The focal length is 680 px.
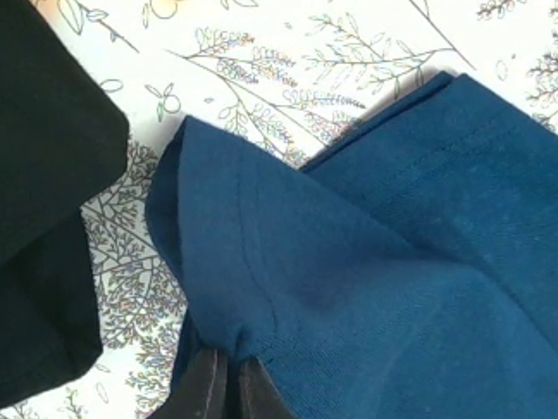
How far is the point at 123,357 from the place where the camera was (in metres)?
0.239

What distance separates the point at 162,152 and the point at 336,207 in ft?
0.199

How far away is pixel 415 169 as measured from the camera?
24.1cm

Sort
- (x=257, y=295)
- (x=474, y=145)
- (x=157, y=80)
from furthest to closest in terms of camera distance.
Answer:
(x=474, y=145)
(x=157, y=80)
(x=257, y=295)

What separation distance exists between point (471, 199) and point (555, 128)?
0.040m

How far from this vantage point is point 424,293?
226 millimetres

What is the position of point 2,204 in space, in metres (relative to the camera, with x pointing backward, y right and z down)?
(-0.193, -0.081, -0.002)

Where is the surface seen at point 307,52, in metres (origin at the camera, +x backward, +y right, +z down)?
(-0.229, 0.009, -0.051)

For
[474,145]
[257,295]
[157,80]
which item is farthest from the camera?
[474,145]

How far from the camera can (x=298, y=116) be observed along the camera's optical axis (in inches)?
9.18

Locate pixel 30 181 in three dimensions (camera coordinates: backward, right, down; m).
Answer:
(-0.194, -0.072, -0.008)

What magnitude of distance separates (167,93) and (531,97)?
127 millimetres

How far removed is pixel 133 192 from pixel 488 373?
0.467 ft

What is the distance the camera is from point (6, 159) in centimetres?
19.2

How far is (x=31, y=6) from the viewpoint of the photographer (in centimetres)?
19.3

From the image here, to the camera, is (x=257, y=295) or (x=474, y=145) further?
(x=474, y=145)

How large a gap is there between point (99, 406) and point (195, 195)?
9.3 cm

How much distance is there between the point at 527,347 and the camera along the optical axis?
254 millimetres

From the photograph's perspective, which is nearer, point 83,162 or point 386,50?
point 83,162

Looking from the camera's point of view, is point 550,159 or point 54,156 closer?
point 54,156

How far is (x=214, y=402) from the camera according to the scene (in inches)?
4.36

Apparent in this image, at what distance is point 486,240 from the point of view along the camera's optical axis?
0.818ft

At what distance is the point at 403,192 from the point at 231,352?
0.372ft
